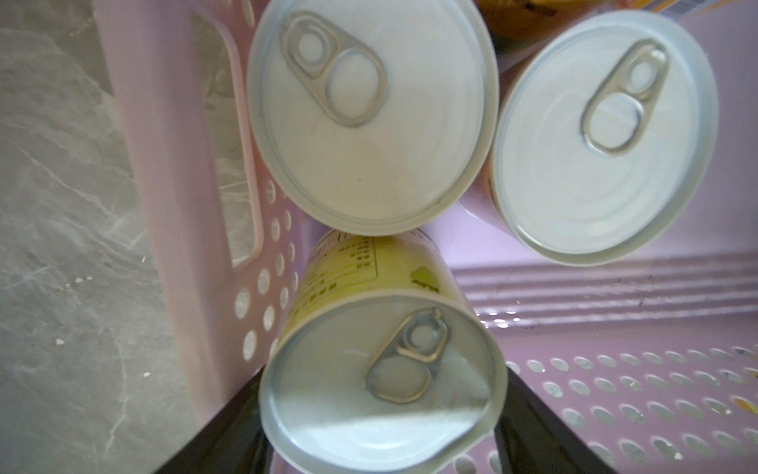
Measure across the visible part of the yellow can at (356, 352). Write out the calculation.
True size ≈ 6.5 cm
Edges: (273, 352), (501, 352)
Size in the image = 501 − 273 = 228 px
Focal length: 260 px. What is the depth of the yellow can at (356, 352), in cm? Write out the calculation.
Depth = focal length × true size ÷ size in the image = 260 × 6.5 ÷ 228 = 7.4 cm
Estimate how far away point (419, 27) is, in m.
0.076
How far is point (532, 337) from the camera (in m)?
0.170
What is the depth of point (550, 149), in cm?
8.9
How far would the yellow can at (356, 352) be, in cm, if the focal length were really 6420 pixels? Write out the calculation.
Depth = focal length × true size ÷ size in the image = 6420 × 6.5 ÷ 228 = 183.0 cm
